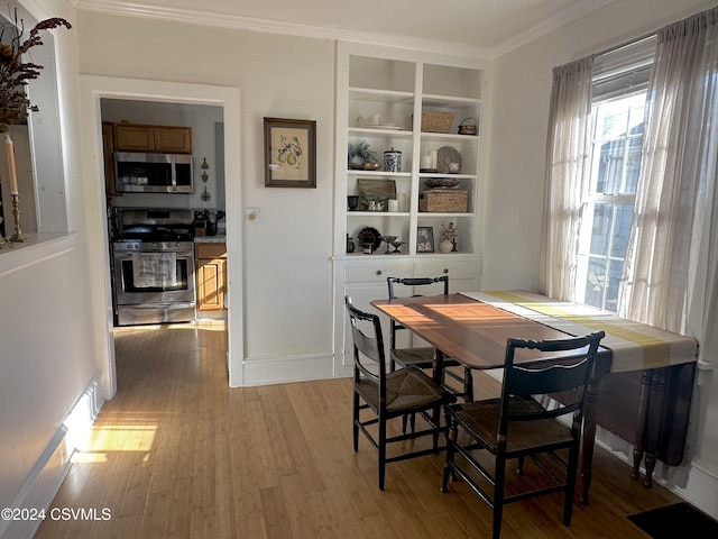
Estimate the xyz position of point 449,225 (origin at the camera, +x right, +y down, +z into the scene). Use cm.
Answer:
(78, -38, 409)

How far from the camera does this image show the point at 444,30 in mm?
3311

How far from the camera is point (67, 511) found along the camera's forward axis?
6.86ft

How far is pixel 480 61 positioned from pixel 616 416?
2732 millimetres

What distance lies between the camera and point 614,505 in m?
2.19

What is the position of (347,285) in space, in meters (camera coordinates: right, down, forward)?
(-0.09, 0.12, 3.63)

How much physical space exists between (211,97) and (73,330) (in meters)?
1.68

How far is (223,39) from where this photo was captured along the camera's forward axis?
10.3 feet

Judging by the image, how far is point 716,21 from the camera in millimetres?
2014

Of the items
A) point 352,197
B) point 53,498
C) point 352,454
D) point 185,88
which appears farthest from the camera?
point 352,197

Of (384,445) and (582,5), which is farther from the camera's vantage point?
(582,5)

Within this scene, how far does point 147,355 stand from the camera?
4.17m

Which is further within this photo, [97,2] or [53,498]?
[97,2]

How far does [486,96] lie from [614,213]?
154 centimetres

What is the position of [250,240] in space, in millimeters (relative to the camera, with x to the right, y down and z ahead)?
(-773, -204, 3377)

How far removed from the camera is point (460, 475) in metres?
2.09

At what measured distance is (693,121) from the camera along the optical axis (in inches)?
83.0

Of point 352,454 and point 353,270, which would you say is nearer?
point 352,454

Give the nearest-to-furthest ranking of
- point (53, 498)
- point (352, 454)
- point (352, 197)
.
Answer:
point (53, 498)
point (352, 454)
point (352, 197)

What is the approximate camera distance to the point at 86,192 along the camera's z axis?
302 cm

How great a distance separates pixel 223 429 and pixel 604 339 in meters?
2.15

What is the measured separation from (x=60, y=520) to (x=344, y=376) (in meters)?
2.06

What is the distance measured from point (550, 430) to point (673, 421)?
699mm
